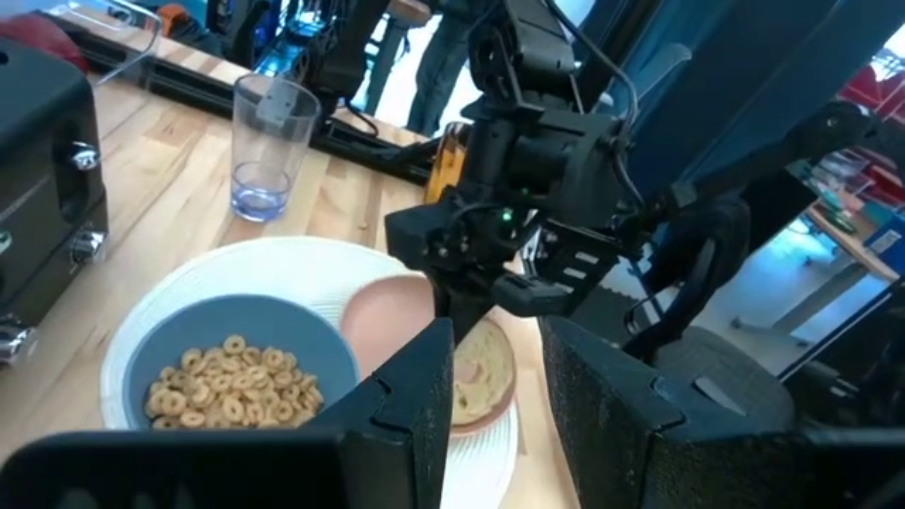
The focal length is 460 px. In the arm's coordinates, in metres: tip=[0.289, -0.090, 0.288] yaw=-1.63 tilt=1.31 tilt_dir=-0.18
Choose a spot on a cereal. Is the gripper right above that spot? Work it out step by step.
Cereal: pixel (236, 386)
Where the gripper would land: below the picture
Error right in the picture ≈ -0.074 m
Error up in the picture ≈ 0.133 m
Picture right, in the arm's axes = (cos(yaw), sin(yaw)) = (cos(-1.63), sin(-1.63)) = (-0.059, -0.998)
Picture up, in the arm's axes = (-sin(yaw), cos(yaw)) = (0.998, -0.059)
Move = error right × picture right + error up × picture up = -0.074 × (-0.059, -0.998) + 0.133 × (0.998, -0.059) = (0.137, 0.066) m
New position = tip + move = (0.289, -0.090) + (0.137, 0.066) = (0.426, -0.024) m
Distance to move = √(0.137² + 0.066²) = 0.152 m
Lined up (within 0.02 m)? 0.152 ≥ 0.02, so no
